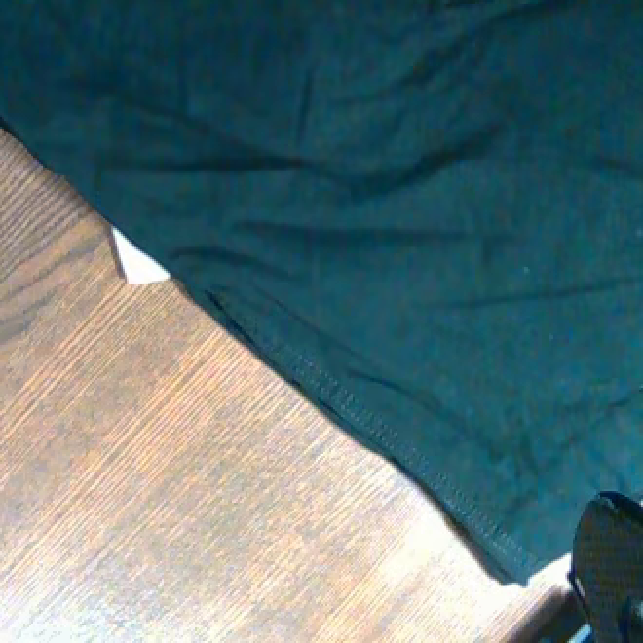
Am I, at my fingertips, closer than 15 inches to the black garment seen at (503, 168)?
yes
